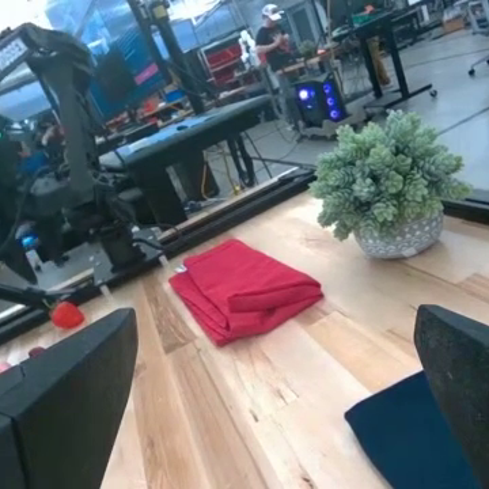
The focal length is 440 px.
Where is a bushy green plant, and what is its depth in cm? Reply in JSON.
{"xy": [386, 181], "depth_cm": 40.1}
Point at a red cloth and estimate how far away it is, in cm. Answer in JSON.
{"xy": [241, 276], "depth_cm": 56.4}
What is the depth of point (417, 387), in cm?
29.6
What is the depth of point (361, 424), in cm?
28.8
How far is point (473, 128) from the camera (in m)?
3.23
